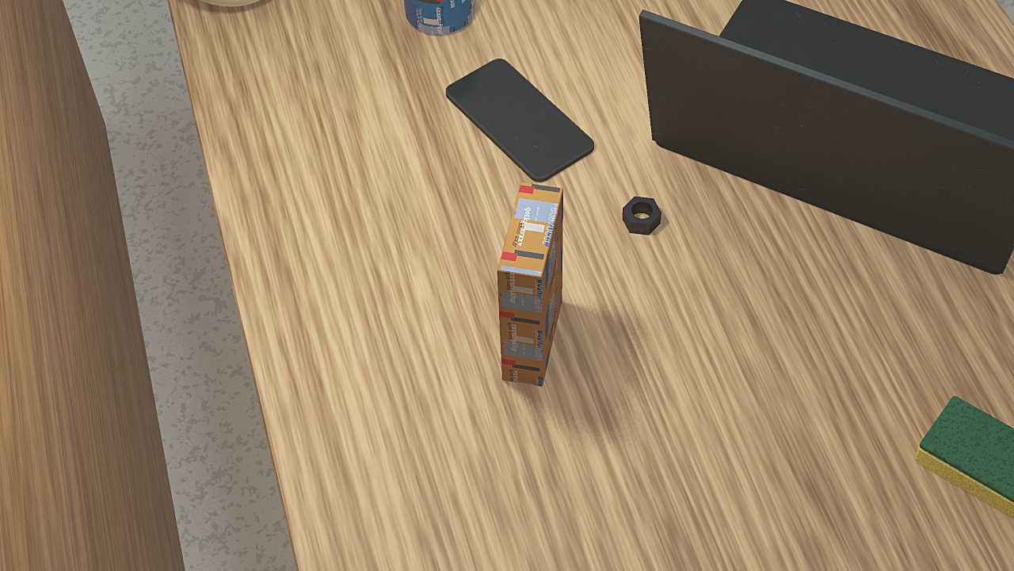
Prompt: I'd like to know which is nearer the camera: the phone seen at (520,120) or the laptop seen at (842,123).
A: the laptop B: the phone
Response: A

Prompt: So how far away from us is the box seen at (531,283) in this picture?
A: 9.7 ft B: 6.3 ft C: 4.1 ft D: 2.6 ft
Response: C

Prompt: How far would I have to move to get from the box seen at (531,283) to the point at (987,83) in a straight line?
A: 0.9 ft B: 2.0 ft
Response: B

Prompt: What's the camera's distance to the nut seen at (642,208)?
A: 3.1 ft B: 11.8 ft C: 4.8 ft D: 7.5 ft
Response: C

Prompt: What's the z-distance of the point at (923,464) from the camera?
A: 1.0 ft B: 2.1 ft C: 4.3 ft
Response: C

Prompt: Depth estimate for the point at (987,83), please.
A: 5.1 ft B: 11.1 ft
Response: A

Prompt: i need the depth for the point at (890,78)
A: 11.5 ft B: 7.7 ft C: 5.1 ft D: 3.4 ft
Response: C

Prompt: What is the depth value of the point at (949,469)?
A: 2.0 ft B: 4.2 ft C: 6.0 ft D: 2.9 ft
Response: B

